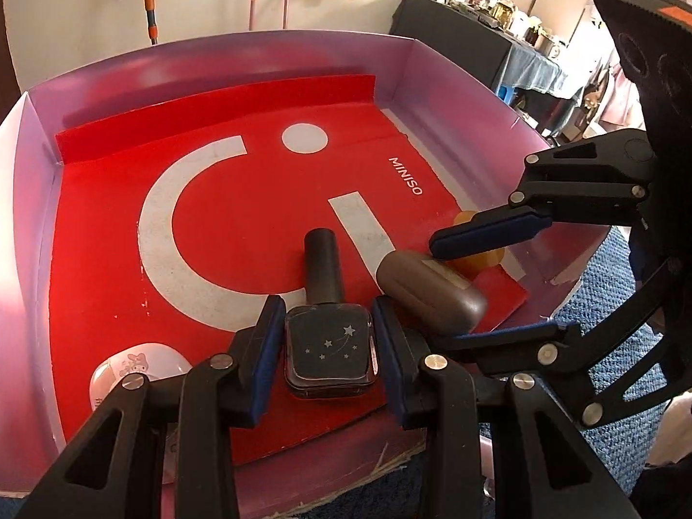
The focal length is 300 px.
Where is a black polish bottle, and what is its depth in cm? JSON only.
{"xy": [330, 342], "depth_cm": 10.4}
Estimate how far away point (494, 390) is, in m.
0.064
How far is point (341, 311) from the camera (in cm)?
11.2
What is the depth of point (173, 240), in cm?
14.2
